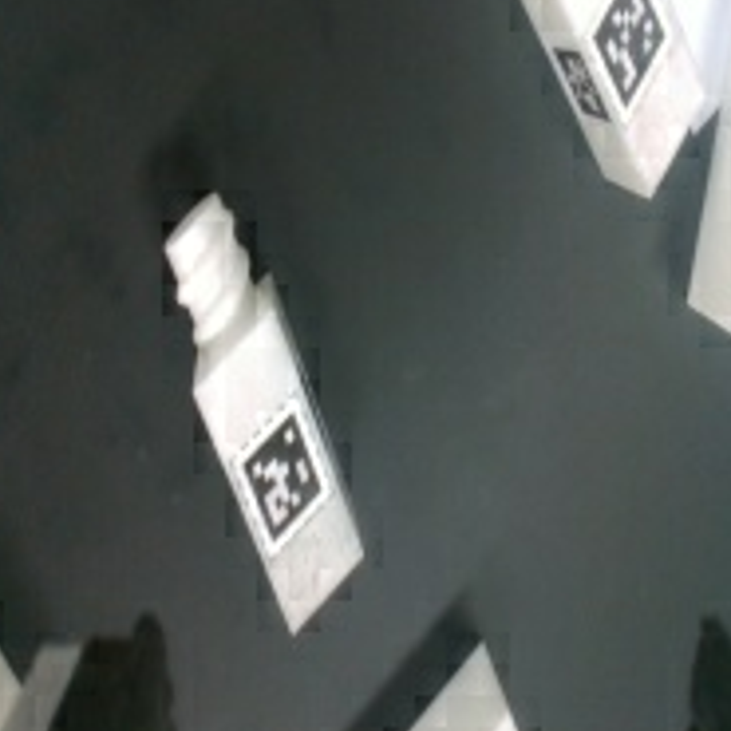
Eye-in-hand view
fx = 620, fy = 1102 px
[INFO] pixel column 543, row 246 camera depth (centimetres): 25.0
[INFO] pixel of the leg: column 258, row 420
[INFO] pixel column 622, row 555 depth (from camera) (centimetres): 28.3
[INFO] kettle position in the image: No kettle visible.
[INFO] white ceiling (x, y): Can't see any white ceiling.
